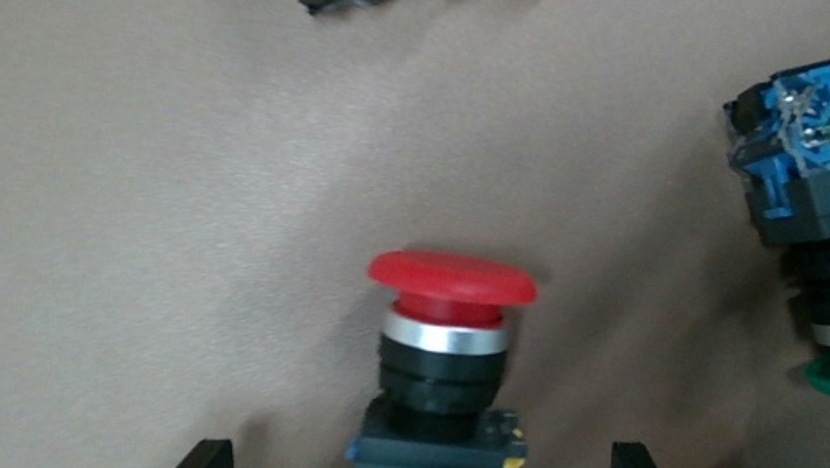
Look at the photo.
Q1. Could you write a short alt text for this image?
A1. Red push button with a silver collar and black body on a plain surface.

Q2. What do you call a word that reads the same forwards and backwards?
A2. A palindrome

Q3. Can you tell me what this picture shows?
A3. A red mushroom-head push button lies on a plain beige-grey surface, with a blue and black switch part at the right edge and two dark gripper tips at the bottom.

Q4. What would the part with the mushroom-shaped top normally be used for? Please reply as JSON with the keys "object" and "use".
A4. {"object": "mushroom-head push button", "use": "pressed by hand to operate a switch, often to stop a machine"}

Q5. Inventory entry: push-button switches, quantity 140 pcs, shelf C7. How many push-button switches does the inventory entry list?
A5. 140 pcs

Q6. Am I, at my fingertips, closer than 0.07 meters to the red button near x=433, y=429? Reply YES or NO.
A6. YES.

